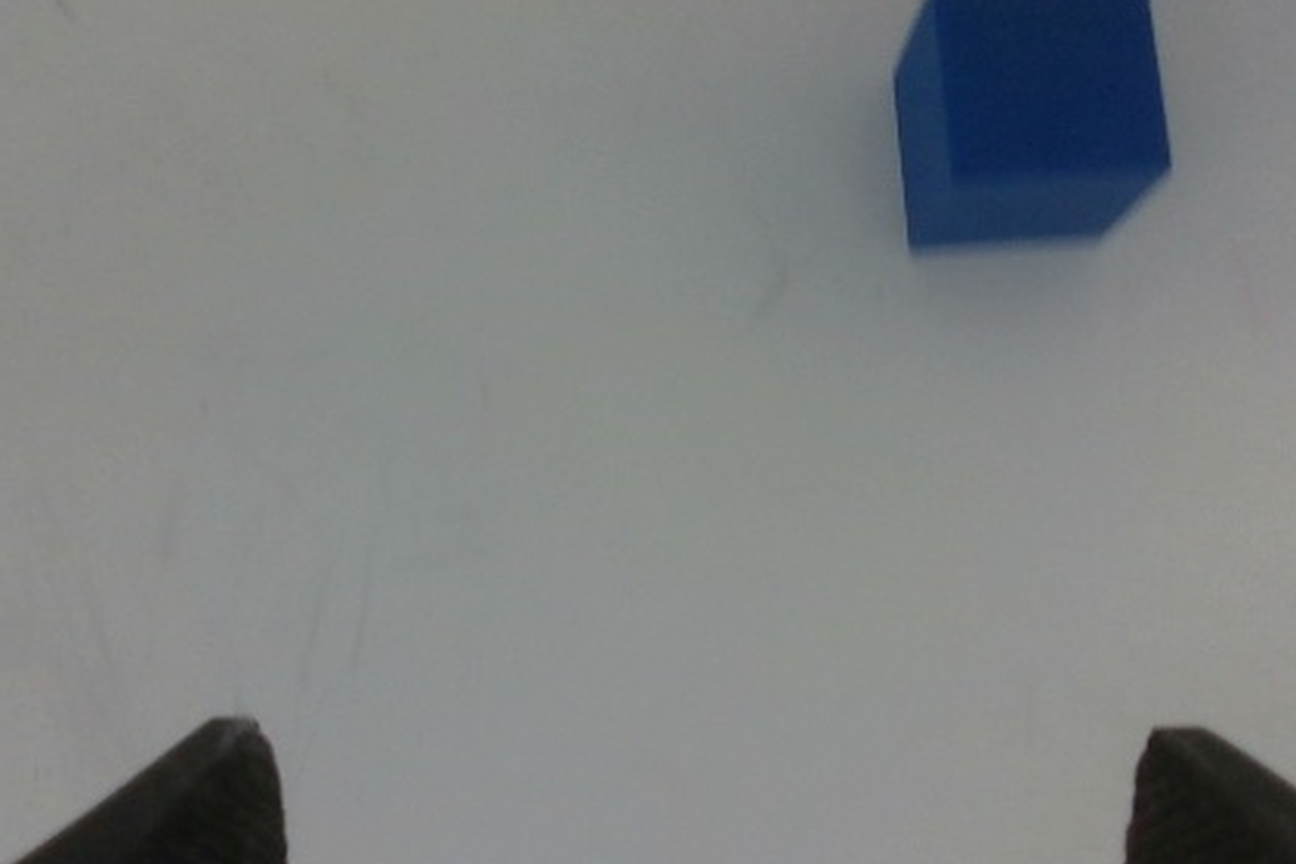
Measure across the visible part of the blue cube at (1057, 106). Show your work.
Physical size ~ 6.2 cm
Endpoints: (900, 120), (1162, 98)
Apparent size = sqrt((1162 - 900)**2 + (120 - 98)**2) = 263 px
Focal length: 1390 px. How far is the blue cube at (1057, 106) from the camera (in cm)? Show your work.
Distance = focal length * physical size / apparent size = 1390 * 6.2 / 263 = 32.8 cm
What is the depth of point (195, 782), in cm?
10.3
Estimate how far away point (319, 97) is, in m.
0.366
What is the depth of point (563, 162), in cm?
36.3
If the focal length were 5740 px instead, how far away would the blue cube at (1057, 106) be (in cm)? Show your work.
Distance = focal length * physical size / apparent size = 5740 * 6.2 / 263 = 135.3 cm
